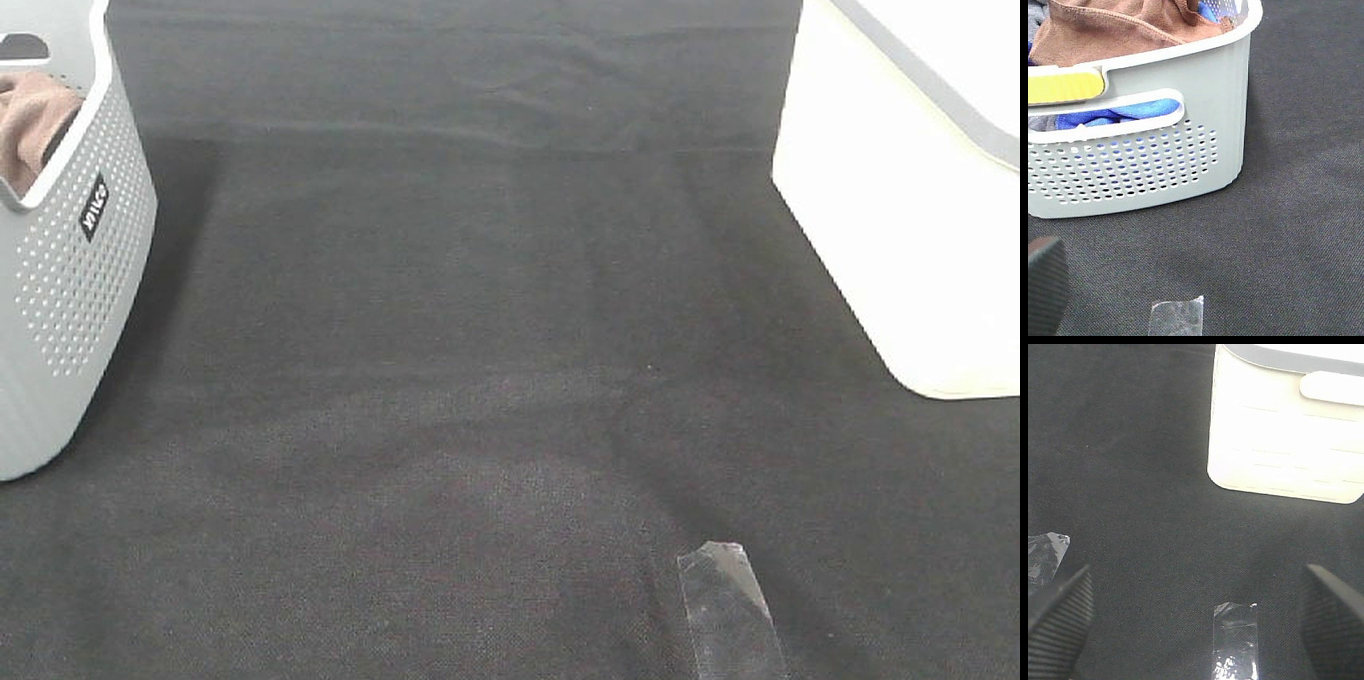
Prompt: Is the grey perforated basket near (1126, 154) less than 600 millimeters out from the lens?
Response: yes

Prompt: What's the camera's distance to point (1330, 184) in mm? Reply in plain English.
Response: Roughly 404 millimeters from the viewpoint.

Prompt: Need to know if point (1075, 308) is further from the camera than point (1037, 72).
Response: yes

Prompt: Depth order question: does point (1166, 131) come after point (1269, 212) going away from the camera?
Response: no

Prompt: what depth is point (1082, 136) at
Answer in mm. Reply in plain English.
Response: Its depth is about 319 millimeters.

